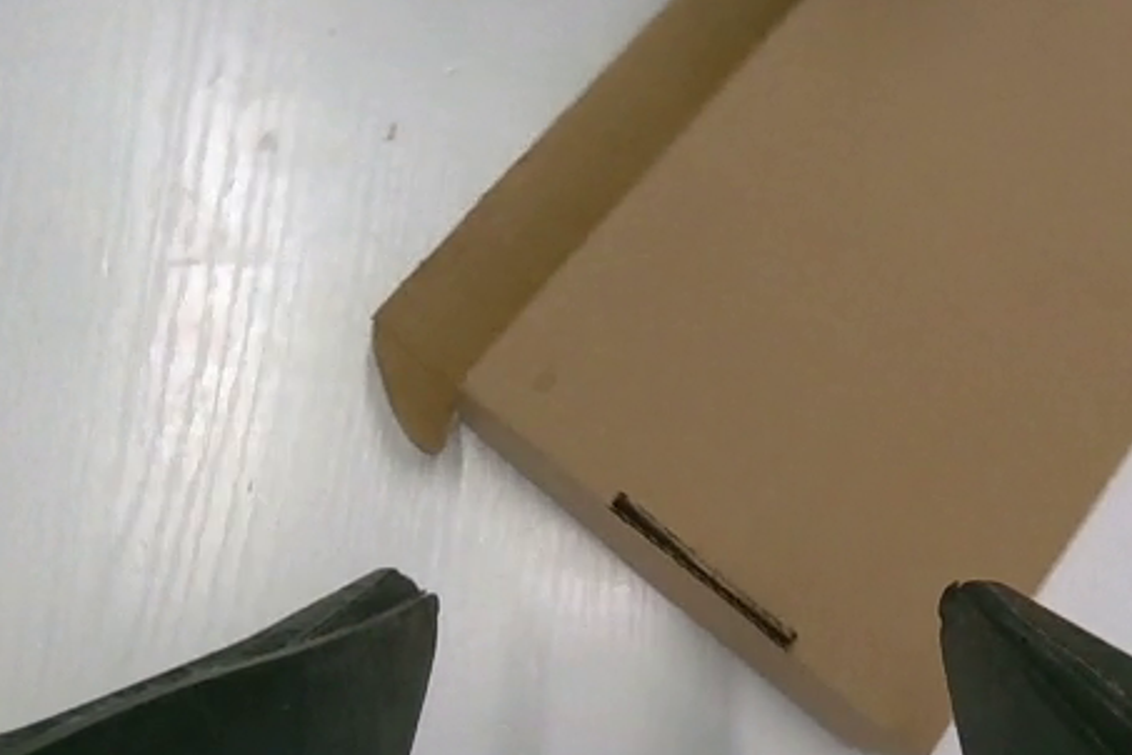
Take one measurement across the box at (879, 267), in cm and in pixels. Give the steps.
True span: about 15.5 cm
Edge pixels: (604, 76), (1130, 441)
Span in pixels = sqrt((1130 - 604)^2 + (441 - 76)^2) = 640 px
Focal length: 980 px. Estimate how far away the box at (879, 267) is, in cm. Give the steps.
Depth = focal length * true span / span in pixels = 980 * 15.5 / 640 = 23.7 cm
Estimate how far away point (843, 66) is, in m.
0.229
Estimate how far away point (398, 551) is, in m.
0.226
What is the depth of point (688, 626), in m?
0.239
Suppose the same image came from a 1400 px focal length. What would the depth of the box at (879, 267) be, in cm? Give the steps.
Depth = focal length * true span / span in pixels = 1400 * 15.5 / 640 = 33.9 cm
